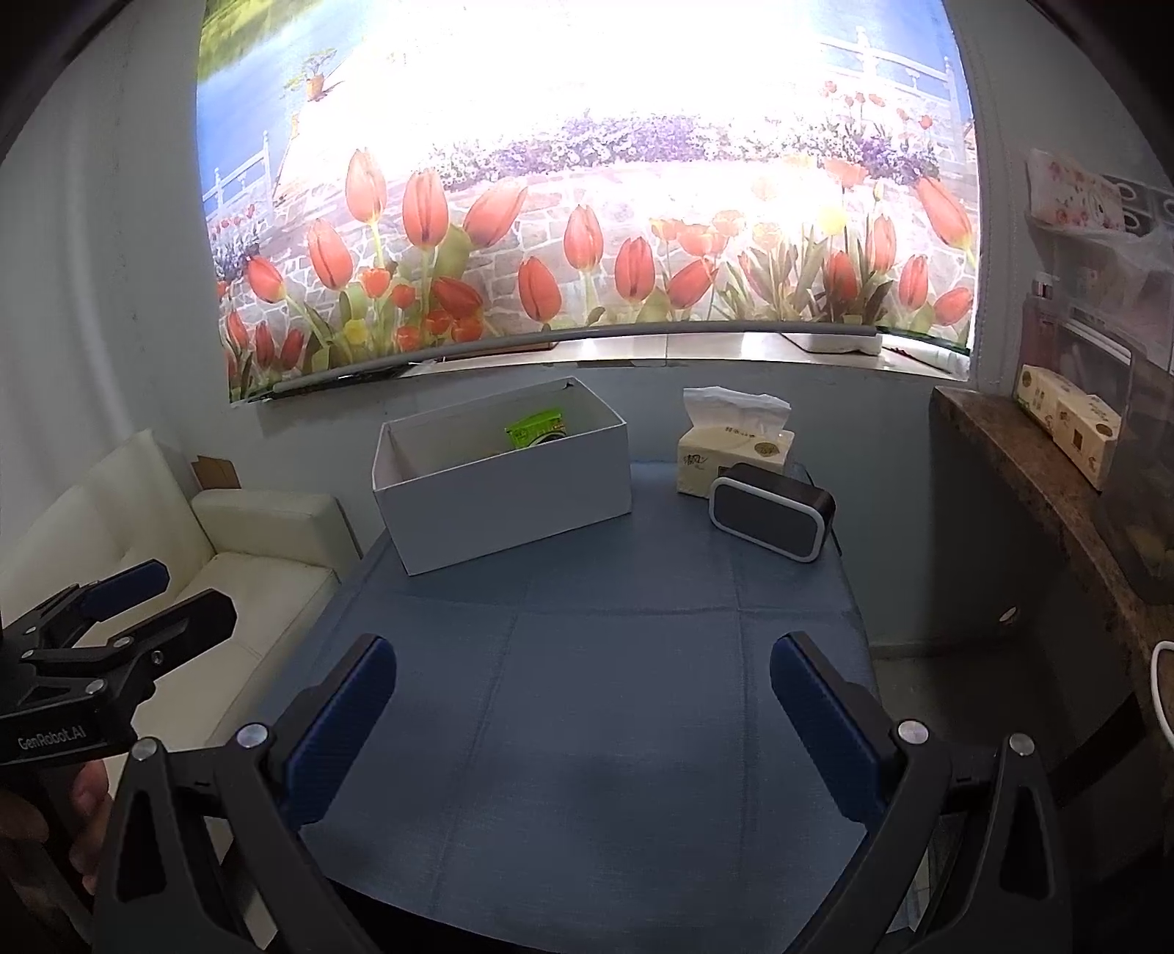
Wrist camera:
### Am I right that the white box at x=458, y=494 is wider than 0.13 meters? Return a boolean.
True

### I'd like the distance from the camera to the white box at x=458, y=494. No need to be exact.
0.47 meters.

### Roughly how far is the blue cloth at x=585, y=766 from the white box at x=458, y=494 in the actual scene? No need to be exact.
0.30 meters.

